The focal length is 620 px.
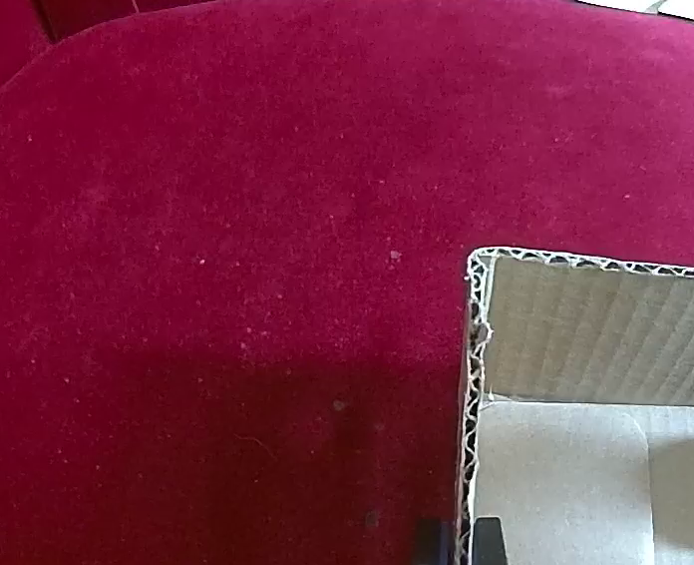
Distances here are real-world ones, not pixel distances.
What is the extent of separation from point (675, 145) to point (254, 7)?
26.5 cm

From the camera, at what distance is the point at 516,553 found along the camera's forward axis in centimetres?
14.9

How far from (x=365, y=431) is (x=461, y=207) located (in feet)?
0.323

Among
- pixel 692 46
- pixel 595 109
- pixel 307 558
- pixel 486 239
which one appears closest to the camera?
pixel 307 558

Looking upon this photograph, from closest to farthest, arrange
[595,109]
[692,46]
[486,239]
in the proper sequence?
1. [486,239]
2. [595,109]
3. [692,46]

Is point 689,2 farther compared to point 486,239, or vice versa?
point 689,2

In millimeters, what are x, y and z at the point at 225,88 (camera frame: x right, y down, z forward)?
(-65, -102, 304)

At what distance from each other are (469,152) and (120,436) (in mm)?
175

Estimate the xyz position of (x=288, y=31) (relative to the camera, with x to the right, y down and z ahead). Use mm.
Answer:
(-38, -146, 335)

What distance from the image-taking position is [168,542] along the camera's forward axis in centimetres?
16.5

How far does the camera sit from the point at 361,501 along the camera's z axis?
0.166m

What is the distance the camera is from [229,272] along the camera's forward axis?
0.225 meters

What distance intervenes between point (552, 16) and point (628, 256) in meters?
0.185

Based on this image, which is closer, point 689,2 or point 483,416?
point 483,416

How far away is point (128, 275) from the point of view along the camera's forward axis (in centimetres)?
23.2

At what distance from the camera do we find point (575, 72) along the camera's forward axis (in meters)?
0.283

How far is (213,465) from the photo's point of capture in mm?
179

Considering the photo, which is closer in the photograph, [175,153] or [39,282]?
[39,282]

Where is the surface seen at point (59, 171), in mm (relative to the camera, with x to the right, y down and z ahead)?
(-147, -60, 284)

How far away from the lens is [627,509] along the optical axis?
0.151 metres

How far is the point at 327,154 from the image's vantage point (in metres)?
0.260

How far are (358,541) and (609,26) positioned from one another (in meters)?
0.308

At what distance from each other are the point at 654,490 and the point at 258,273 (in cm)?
15.3
